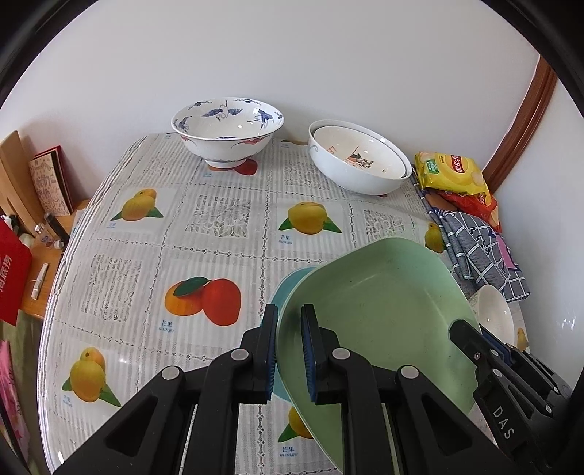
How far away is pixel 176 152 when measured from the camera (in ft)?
1.144

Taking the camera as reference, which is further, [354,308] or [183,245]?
[183,245]

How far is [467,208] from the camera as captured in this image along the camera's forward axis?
0.397m

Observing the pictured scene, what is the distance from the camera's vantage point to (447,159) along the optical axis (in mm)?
380

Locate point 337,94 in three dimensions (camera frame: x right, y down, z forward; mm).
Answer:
(99, -324, 362)

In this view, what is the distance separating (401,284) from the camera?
0.152m

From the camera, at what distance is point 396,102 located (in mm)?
367

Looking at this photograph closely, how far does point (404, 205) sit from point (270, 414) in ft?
1.322

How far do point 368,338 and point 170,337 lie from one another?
0.182 meters

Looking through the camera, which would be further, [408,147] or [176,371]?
[408,147]

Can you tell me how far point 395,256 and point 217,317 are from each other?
17.4cm

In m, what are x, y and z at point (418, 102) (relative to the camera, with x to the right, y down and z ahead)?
(0.293, -0.344, 0.357)

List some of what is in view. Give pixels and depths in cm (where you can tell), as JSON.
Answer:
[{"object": "light blue plate", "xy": [288, 289]}, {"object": "pale green squarish plate", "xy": [380, 314], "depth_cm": 14.0}]

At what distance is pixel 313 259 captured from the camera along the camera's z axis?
0.274 meters

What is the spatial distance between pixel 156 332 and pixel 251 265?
13.1 centimetres

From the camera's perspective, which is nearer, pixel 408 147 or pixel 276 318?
pixel 276 318

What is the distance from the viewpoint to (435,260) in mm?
144

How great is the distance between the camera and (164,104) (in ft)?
1.110
